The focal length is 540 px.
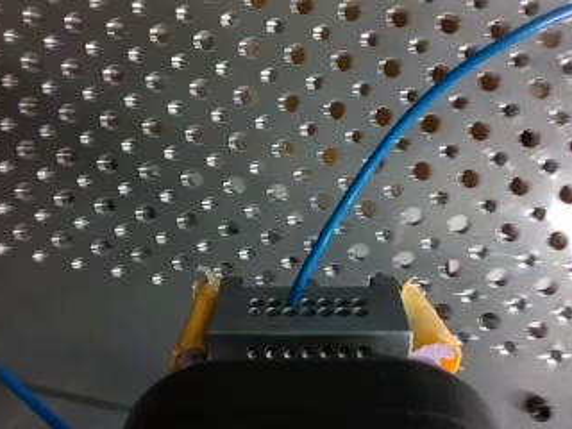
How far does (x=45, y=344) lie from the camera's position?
270mm

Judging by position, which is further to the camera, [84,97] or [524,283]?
[84,97]

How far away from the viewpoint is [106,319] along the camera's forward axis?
0.263m

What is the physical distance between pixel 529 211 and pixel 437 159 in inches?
1.75

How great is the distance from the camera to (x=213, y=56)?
0.238 metres

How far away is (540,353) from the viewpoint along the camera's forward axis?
231 millimetres

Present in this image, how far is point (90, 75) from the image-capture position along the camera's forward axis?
0.814 feet

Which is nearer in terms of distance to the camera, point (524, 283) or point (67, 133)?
point (524, 283)

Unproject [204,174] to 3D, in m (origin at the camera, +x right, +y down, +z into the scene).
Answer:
(-0.037, -0.018, 0.245)

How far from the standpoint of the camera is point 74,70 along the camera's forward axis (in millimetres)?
249

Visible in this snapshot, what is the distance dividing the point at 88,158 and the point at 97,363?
101 mm

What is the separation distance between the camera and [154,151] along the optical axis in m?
0.248

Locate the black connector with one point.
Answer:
(308, 322)

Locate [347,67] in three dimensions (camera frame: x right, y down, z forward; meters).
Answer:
(0.026, -0.063, 0.231)

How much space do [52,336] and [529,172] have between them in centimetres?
23.5

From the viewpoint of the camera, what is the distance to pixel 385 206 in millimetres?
234

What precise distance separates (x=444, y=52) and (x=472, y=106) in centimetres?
2.5

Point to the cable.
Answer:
(383,152)
